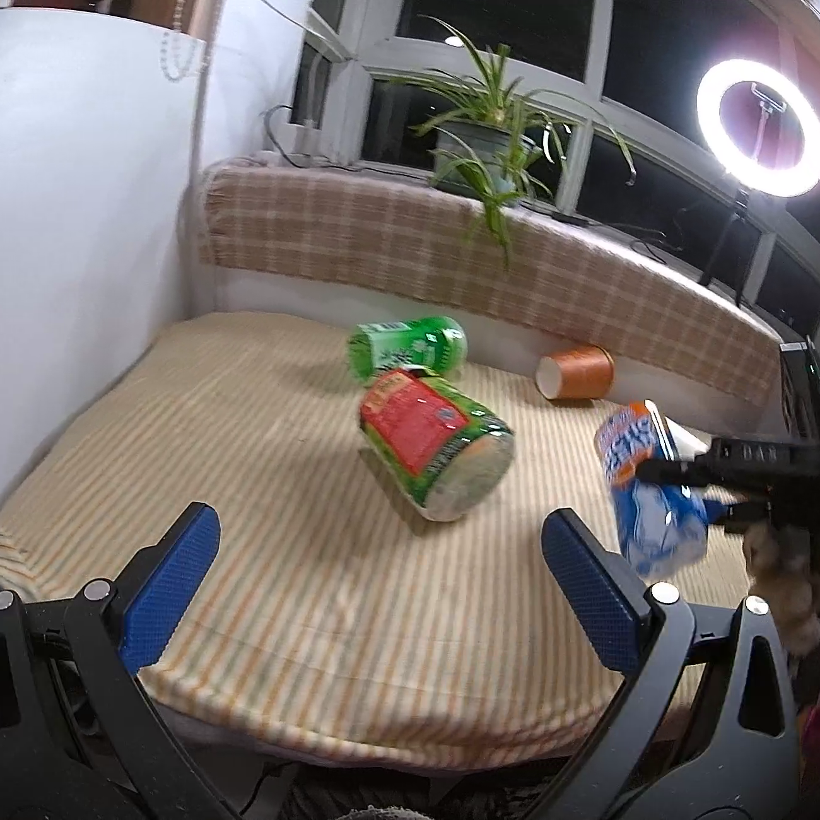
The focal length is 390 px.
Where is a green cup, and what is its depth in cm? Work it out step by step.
Location: (408, 347)
Edge pixels: (347, 354), (467, 345)
Size in the image = sqrt((467 - 347)**2 + (354 - 345)**2) = 120 px
Actual size ~ 12.8 cm
Distance = focal length * actual size / size in the image = 390 * 12.8 / 120 = 41.6 cm
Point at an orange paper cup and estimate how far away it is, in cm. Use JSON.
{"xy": [574, 372], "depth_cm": 41.1}
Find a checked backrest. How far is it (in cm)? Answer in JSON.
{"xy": [439, 253], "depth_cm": 43.1}
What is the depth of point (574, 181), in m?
0.943
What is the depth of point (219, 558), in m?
0.217
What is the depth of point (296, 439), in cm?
31.8
